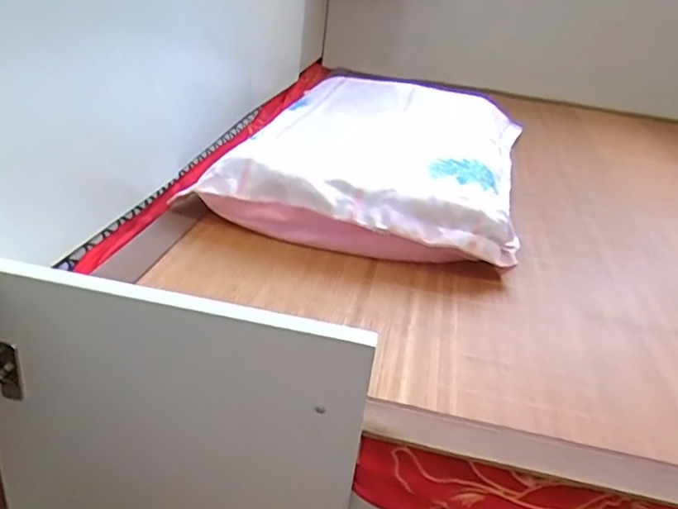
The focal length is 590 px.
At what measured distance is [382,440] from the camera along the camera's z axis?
0.484 m

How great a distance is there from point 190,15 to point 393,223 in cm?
85.5

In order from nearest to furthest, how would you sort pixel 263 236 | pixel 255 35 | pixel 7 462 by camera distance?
pixel 7 462 → pixel 263 236 → pixel 255 35

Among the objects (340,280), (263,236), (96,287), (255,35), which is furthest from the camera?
(255,35)

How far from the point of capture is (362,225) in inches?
28.15

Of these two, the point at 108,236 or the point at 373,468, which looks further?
the point at 108,236

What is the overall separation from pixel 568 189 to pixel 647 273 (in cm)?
23.1

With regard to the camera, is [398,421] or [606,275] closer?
[398,421]

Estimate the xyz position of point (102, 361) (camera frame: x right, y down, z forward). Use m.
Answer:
(-0.193, 0.087, 0.480)

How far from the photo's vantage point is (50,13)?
1361 mm

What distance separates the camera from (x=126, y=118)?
1.444m

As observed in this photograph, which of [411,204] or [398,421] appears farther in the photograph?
[411,204]

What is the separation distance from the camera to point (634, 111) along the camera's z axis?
144.1 cm

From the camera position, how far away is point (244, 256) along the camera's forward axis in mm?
717

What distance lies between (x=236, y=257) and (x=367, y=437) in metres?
0.306

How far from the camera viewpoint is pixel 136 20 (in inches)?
52.68

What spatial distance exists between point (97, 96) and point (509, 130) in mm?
970

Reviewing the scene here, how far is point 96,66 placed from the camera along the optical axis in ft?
4.608

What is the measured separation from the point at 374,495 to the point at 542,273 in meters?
0.410

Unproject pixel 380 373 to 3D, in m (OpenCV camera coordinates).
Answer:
(0.039, 0.111, 0.552)

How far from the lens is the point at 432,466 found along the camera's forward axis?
0.487 metres

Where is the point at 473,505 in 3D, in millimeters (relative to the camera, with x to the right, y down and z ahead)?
(111, 208, 489)

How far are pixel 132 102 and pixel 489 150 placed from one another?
0.882 m
